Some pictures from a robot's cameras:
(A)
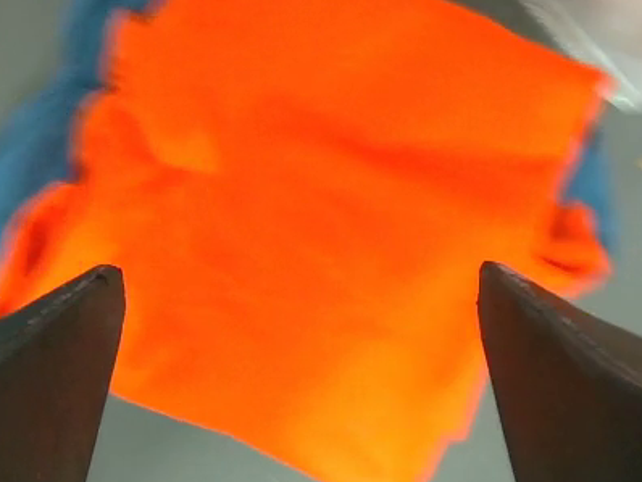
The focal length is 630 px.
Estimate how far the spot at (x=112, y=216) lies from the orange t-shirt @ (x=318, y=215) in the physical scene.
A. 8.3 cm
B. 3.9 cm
A. 8.3 cm
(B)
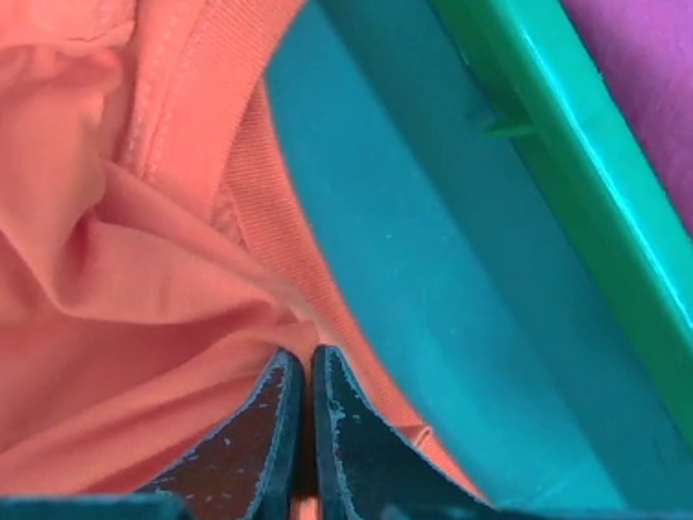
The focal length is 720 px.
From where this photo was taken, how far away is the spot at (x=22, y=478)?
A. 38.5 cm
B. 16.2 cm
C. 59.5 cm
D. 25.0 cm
B. 16.2 cm
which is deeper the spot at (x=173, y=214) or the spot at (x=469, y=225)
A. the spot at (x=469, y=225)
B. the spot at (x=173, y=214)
A. the spot at (x=469, y=225)
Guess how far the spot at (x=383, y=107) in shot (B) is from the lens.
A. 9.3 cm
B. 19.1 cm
B. 19.1 cm
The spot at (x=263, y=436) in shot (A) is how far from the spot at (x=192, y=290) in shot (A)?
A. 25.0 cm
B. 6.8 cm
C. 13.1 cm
B. 6.8 cm
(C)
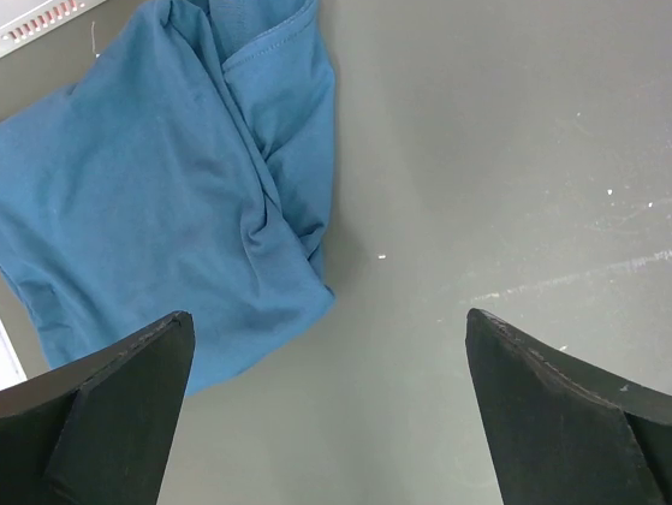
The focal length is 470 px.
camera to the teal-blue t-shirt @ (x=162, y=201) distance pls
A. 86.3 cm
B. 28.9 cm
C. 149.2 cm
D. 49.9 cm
B. 28.9 cm
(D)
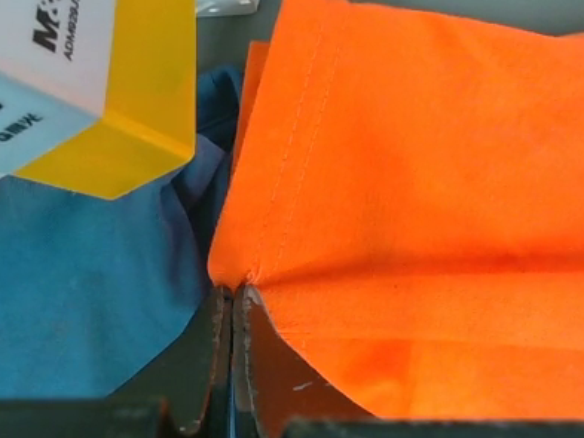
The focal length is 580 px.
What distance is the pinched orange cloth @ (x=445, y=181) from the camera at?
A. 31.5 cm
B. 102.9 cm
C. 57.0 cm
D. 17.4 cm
D. 17.4 cm
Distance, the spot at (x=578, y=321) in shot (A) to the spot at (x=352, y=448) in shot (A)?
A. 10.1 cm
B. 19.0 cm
B. 19.0 cm
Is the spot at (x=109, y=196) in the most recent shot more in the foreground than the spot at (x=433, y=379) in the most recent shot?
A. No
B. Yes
B. Yes
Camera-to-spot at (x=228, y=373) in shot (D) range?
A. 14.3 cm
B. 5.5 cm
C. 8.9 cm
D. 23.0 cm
C. 8.9 cm
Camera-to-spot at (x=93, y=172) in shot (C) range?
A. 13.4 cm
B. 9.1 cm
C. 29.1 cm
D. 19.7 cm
C. 29.1 cm
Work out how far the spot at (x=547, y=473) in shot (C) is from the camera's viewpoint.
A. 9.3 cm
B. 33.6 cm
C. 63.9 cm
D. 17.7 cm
A. 9.3 cm
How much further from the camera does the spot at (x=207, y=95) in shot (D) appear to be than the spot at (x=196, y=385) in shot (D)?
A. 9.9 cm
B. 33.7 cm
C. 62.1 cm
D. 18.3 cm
A. 9.9 cm
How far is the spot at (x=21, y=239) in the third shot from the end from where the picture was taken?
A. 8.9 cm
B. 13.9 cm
B. 13.9 cm
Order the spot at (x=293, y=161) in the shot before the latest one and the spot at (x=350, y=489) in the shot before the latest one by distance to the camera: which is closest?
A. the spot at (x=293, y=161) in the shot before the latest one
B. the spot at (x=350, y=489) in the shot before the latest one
A. the spot at (x=293, y=161) in the shot before the latest one
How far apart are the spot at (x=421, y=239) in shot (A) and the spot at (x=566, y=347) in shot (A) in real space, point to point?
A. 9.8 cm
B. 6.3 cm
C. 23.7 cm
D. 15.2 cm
D. 15.2 cm
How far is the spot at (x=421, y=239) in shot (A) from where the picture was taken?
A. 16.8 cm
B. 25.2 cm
B. 25.2 cm
